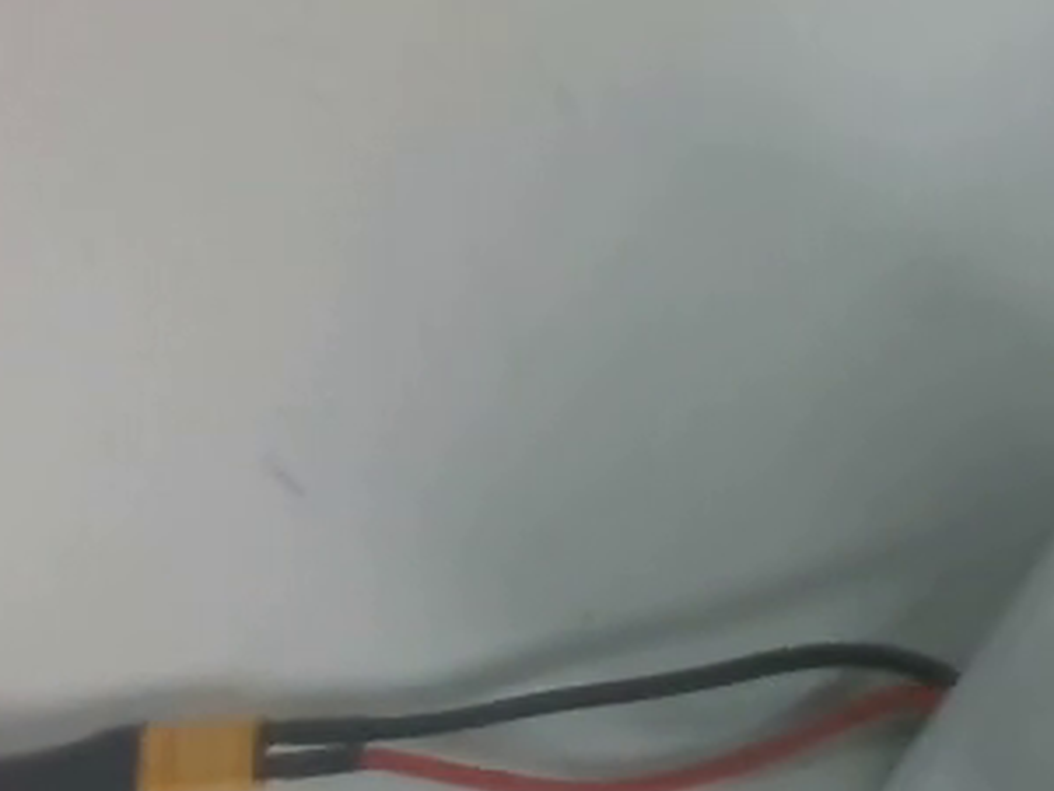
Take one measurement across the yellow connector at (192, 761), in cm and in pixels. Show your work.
Actual size: about 1.7 cm
Endpoints: (138, 761), (257, 761)
Size in the image = 257 - 138 = 119 px
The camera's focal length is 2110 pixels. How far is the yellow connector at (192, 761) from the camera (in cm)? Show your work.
Depth = focal length * actual size / size in the image = 2110 * 1.7 / 119 = 30.1 cm
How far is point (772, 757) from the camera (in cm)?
28.0
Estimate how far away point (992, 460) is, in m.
0.27
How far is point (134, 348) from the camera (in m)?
0.29
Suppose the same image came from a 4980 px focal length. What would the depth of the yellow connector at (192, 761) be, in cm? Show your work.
Depth = focal length * actual size / size in the image = 4980 * 1.7 / 119 = 71.1 cm
